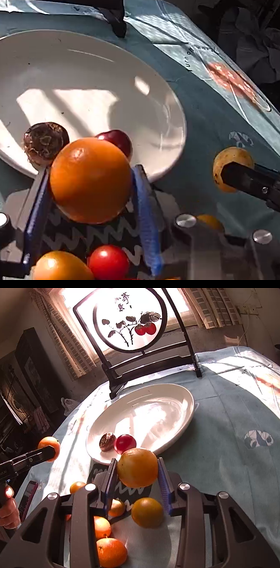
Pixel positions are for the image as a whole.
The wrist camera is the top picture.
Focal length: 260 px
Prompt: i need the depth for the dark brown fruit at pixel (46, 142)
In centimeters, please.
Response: Roughly 22.0 centimeters from the viewpoint.

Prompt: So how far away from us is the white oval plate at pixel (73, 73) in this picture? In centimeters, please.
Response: It's about 33.9 centimeters away.

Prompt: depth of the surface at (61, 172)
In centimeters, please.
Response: Depth: 10.4 centimeters.

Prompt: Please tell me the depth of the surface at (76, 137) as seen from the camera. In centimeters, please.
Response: The camera is 27.0 centimeters from the surface at (76, 137).

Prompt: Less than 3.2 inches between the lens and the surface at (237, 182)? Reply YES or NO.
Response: NO

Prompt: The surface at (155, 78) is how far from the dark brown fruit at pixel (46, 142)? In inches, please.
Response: Straight line: 8.0 inches.

